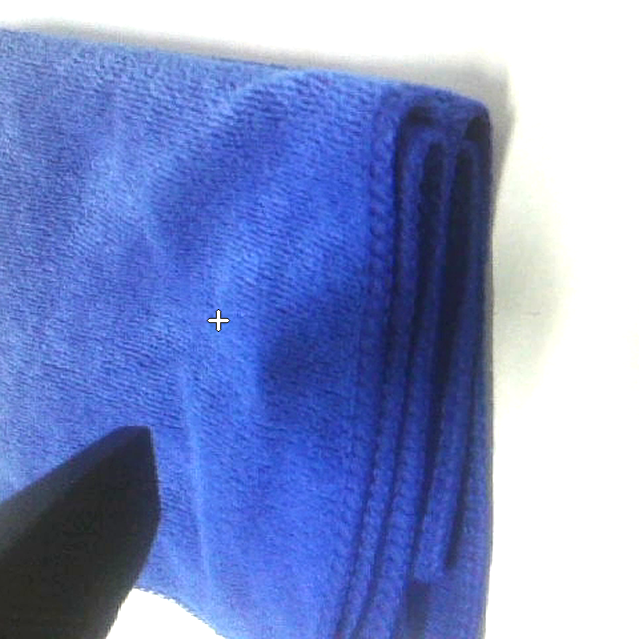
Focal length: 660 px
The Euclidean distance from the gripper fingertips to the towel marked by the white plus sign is 0.06 metres.
